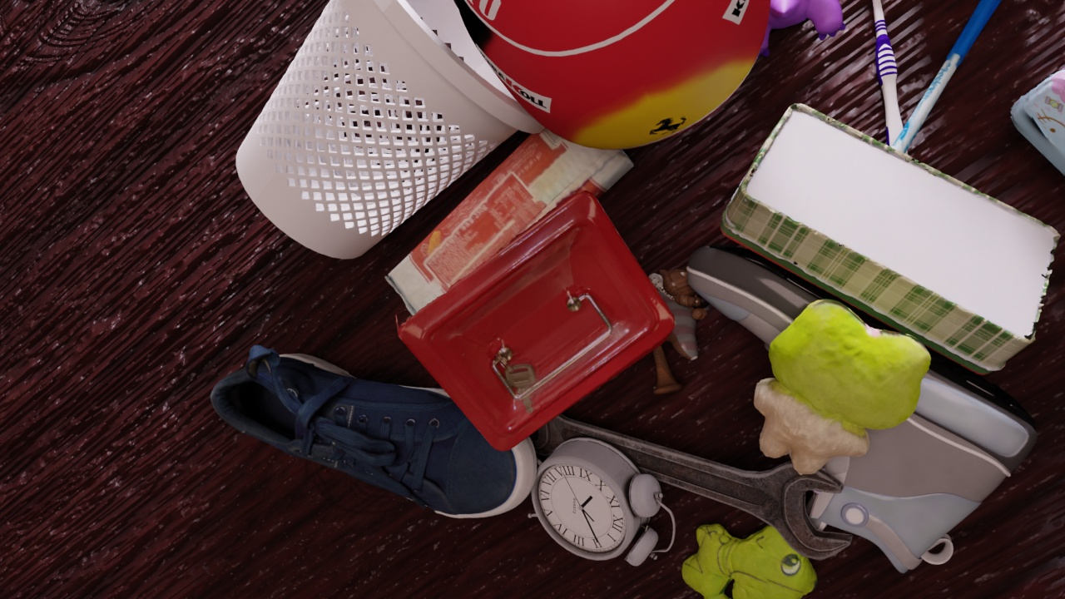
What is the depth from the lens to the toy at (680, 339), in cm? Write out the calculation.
Edges: (674, 268), (679, 390)
Actual size parallel to the image plane ~ 9.6 cm
Apparent size = sqrt((679 - 674)**2 + (390 - 268)**2) = 122 px
Focal length ~ 760 px
Distance = focal length * actual size / apparent size = 760 * 9.6 / 122 = 59.8 cm
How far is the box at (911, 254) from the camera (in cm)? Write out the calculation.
Edges: (749, 167), (1040, 312)
Actual size parallel to the image plane ~ 22.3 cm
Apparent size = sqrt((1040 - 749)**2 + (312 - 167)**2) = 325 px
Distance = focal length * actual size / apparent size = 760 * 22.3 / 325 = 52.1 cm
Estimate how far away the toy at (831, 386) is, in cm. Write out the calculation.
Edges: (868, 325), (798, 473)
Actual size parallel to the image plane ~ 10.5 cm
Apparent size = sqrt((868 - 798)**2 + (473 - 325)**2) = 164 px
Distance = focal length * actual size / apparent size = 760 * 10.5 / 164 = 48.7 cm
